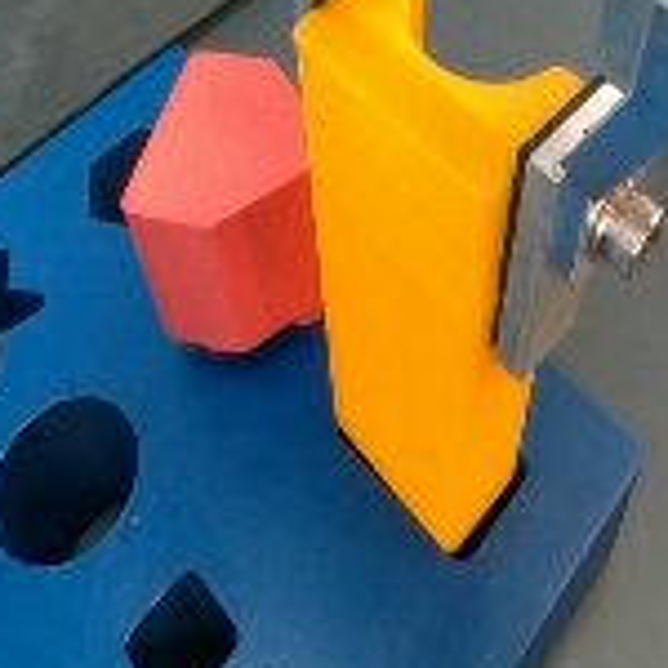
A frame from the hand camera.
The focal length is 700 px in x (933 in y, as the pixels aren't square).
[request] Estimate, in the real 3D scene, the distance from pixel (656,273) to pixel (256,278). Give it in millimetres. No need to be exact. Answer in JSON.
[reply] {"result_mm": 181}
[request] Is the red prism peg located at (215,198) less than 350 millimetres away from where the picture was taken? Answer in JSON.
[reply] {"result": true}
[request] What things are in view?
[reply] Red prism, blue board with holes, yellow gripper part, metal bracket, bolt
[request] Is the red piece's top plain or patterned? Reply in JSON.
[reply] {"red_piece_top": "plain"}
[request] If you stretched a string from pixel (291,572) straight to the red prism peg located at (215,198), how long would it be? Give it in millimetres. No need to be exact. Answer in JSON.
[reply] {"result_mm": 77}
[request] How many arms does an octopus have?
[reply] An octopus has eight arms.
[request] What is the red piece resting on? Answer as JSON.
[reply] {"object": "red piece", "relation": "on", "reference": "blue board with holes"}
